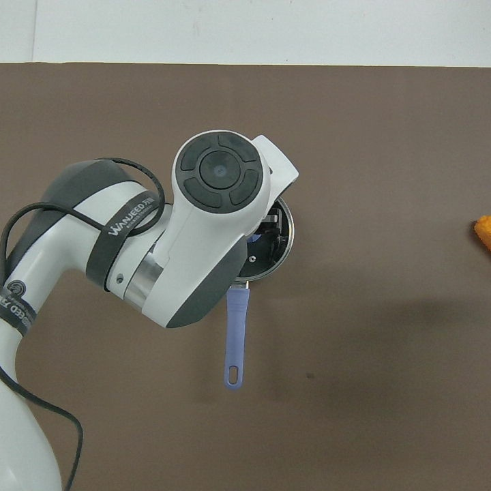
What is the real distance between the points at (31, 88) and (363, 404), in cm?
87.6
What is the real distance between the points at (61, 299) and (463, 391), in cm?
75.4
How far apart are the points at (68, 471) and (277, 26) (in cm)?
93.1
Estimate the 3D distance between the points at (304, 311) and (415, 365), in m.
0.23
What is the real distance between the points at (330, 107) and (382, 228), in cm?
26.0
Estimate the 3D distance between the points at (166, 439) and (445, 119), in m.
0.81
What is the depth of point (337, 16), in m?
0.96
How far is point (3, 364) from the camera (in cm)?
36.7
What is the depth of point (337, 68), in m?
0.94
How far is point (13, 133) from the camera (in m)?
0.90
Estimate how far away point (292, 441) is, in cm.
83.4
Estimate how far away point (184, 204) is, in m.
0.37
